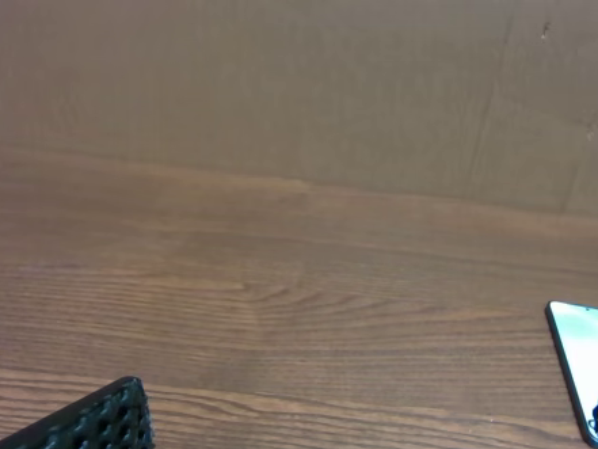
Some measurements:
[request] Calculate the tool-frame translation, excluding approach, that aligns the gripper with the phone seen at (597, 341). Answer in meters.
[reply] 0.203 meters to the right / 0.168 meters down
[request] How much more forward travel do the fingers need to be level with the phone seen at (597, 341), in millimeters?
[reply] about 232 millimeters
